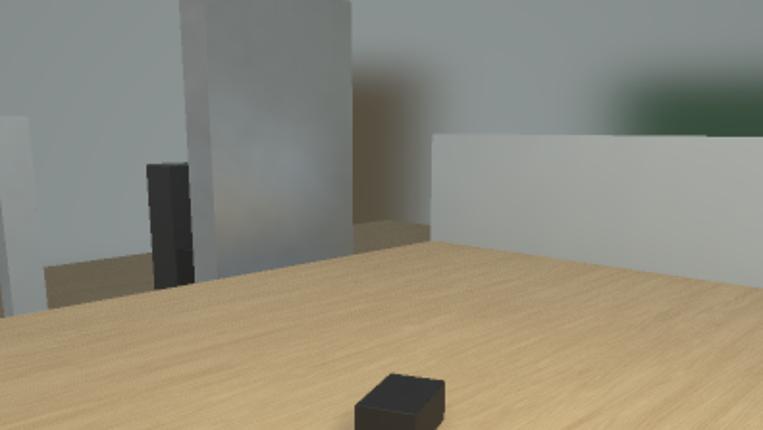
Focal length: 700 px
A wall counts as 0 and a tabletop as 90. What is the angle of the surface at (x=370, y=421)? 0 degrees
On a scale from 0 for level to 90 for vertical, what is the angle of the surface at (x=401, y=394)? 0 degrees
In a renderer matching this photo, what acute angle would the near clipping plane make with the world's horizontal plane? 83 degrees
